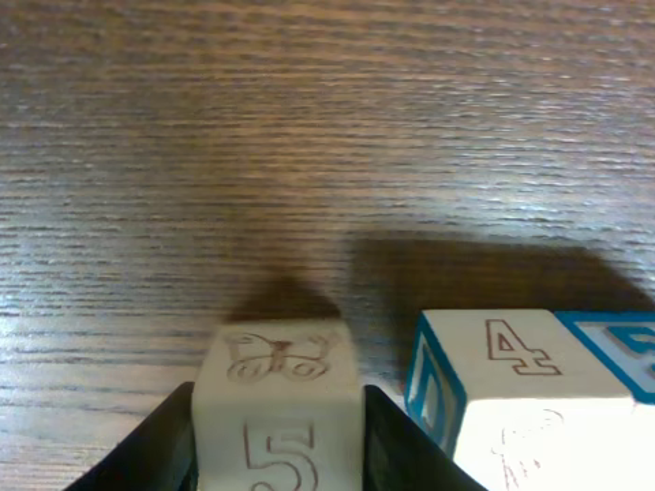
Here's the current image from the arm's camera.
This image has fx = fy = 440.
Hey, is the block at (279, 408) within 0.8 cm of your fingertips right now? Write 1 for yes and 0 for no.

0

